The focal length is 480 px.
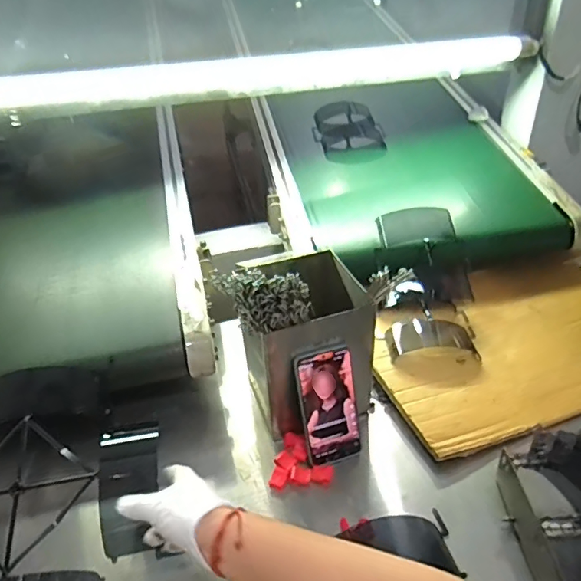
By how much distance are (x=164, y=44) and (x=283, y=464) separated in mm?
1432

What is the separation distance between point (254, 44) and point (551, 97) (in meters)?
1.920

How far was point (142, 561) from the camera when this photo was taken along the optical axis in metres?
0.579

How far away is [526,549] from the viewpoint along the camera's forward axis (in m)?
0.528

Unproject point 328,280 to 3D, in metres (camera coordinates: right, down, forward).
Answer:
(0.064, -0.016, 0.809)

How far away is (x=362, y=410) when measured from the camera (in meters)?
0.719

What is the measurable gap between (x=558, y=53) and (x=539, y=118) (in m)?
0.142

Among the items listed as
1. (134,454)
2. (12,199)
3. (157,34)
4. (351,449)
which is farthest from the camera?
(157,34)

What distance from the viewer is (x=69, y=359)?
2.223ft

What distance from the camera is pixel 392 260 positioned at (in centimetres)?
88.5

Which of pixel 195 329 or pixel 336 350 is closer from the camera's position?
pixel 336 350

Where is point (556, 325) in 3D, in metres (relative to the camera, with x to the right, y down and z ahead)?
(0.475, 0.062, 0.851)

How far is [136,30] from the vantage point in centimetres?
165.9

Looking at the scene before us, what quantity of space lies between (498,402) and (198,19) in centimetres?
156.7

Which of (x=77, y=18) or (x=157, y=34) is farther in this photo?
(x=77, y=18)

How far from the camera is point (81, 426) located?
0.617 metres

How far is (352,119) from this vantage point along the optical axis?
115.7cm

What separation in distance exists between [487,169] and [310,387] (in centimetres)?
75.6

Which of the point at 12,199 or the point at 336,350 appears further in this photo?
the point at 12,199

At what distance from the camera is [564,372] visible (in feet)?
2.530

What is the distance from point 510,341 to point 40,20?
218.3cm

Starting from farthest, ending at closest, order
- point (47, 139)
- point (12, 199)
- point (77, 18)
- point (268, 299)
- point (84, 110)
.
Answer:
point (77, 18) → point (47, 139) → point (12, 199) → point (84, 110) → point (268, 299)

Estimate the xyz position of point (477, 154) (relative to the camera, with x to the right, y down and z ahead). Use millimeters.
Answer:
(431, -314, 1102)
